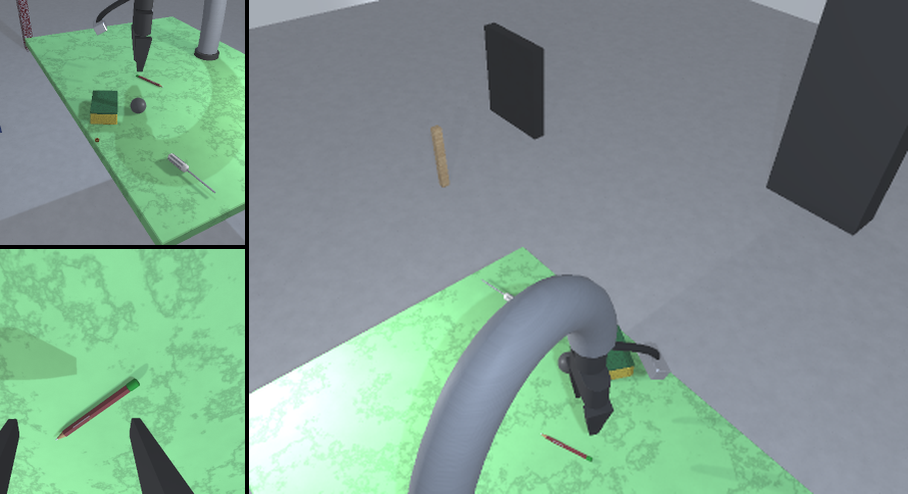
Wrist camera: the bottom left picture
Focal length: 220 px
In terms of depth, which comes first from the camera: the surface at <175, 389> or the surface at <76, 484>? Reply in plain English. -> The surface at <175, 389> is closer.
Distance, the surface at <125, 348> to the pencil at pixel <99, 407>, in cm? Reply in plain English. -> Best guess: 6.1 cm.
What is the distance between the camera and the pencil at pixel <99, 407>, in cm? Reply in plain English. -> It's about 21.1 cm away.
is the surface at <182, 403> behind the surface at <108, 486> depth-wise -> Nope
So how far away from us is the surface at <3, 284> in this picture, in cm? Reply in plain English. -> Close to 14.7 cm.
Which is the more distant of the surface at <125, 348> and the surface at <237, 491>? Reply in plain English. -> I think the surface at <237, 491>.
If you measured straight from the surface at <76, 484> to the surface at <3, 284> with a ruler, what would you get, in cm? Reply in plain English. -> It comes to 24.3 cm.
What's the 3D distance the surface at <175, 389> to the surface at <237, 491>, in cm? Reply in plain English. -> I get 18.5 cm.
